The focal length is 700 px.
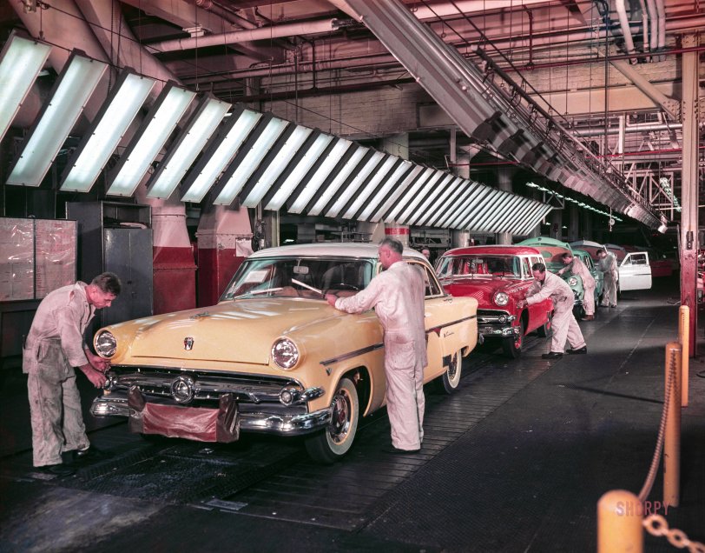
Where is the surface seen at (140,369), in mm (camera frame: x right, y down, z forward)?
(-1723, 751, 5645)

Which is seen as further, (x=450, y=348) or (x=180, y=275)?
(x=180, y=275)

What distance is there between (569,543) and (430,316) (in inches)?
130

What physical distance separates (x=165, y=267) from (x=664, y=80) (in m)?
10.8

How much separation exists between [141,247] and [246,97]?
285 inches

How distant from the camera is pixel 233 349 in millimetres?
5305

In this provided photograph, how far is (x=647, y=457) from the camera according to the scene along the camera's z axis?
227 inches

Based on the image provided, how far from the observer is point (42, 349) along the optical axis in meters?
5.58

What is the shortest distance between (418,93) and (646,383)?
10709 millimetres

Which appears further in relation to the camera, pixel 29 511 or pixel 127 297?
pixel 127 297

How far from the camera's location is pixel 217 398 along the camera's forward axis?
17.4 ft

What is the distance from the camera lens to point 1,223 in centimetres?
962

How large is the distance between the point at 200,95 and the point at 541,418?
7.85 m

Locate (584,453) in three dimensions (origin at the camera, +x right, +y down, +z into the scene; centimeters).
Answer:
(197, 150, 591)

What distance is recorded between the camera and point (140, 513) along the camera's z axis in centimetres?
465

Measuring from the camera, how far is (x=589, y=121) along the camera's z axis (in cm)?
2219

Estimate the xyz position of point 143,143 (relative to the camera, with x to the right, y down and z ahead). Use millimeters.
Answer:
(-3386, -2147, 11273)

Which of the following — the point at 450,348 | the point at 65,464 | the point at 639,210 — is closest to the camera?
the point at 65,464

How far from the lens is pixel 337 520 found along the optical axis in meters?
4.50

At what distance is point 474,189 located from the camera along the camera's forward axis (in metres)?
26.2

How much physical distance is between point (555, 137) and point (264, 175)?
6.92 metres

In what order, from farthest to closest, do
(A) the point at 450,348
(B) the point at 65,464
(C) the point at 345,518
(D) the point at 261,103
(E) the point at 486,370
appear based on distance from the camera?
(D) the point at 261,103 > (E) the point at 486,370 > (A) the point at 450,348 > (B) the point at 65,464 > (C) the point at 345,518

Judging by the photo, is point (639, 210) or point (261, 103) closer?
point (261, 103)
